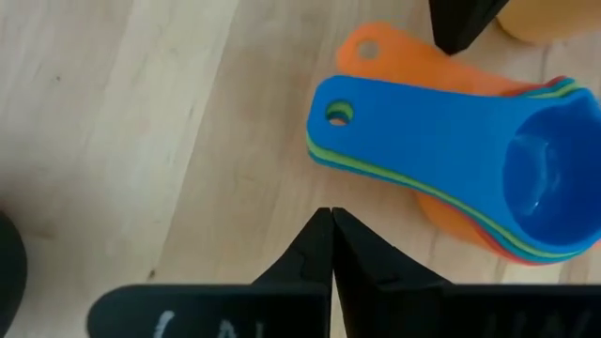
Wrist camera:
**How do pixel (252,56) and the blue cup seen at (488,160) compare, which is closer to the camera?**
the blue cup seen at (488,160)

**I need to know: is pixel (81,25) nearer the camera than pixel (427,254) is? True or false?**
true

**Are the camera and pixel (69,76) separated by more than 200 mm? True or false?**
false

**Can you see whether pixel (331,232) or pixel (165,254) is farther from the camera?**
pixel (165,254)

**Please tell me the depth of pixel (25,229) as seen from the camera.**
134 mm

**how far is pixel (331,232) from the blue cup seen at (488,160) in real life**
70 mm

